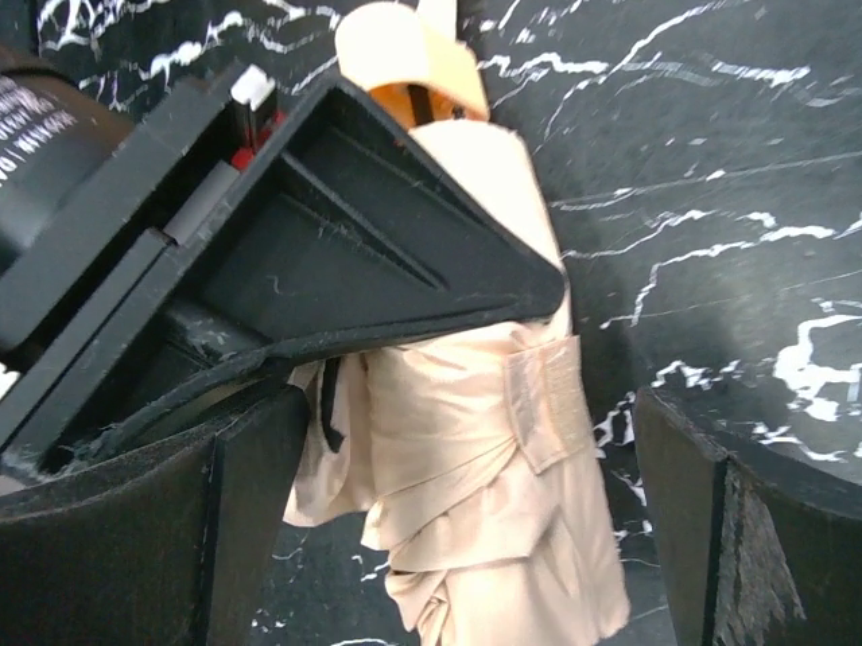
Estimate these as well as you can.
Q: How far is the tan strap at (552, 423) from the end of the gripper fingers?
A. 18 cm
B. 2 cm
C. 5 cm
D. 9 cm
A: B
